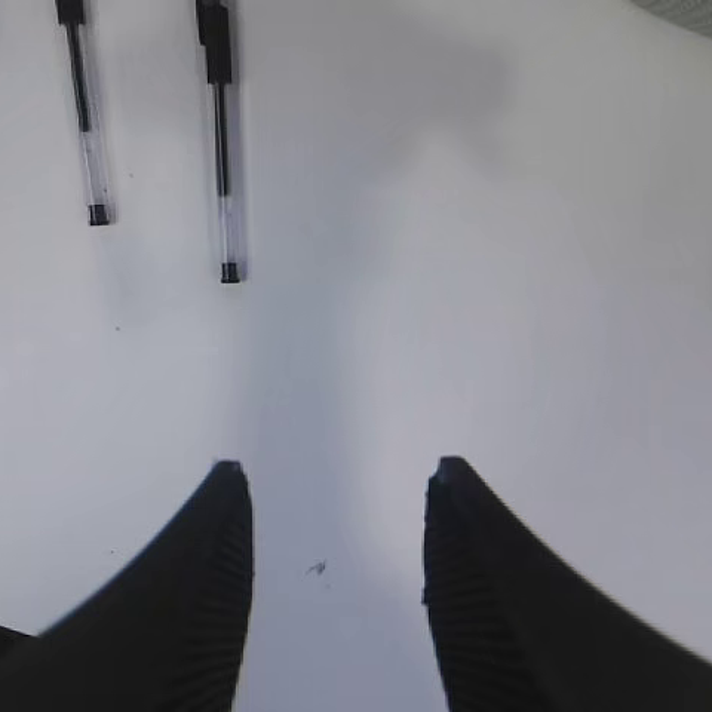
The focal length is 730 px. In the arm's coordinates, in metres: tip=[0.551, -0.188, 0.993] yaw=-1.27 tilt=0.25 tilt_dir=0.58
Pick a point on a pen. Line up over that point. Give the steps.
Pen: at (77, 36)
Spot straight below the gripper: (355, 302)
Error right in the image: about -0.117 m
Error up in the image: about 0.110 m
Image right, in the arm's axes = (cos(yaw), sin(yaw)) = (cos(-1.27), sin(-1.27)) = (0.296, -0.955)
Image up, in the arm's axes = (-sin(yaw), cos(yaw)) = (0.955, 0.296)
Move = error right * image right + error up * image up = -0.117 * (0.296, -0.955) + 0.110 * (0.955, 0.296) = (0.070, 0.144) m
Goal = tip + move = (0.551, -0.188) + (0.070, 0.144) = (0.621, -0.044) m
Distance to move = sqrt(0.070^2 + 0.144^2) = 0.160 m
Lined up before the move (within 0.02 m)? 0.160 >= 0.02, so no
